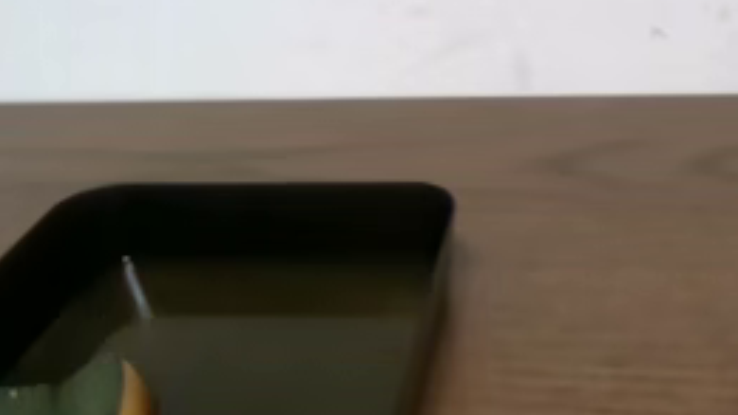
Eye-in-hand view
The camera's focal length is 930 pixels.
Tell me the distance between the camera and pixel x=736, y=112. Round it. Tell me briefly.

The depth is 55 cm.

Pixel x=21, y=9 vs pixel x=464, y=396, which is nearer the lens? Tell me briefly.

Pixel x=464, y=396, I think.

How far do you reckon pixel x=21, y=9 is from pixel x=464, y=396? Round it. Tell me briefly.

Looks like 46 cm.

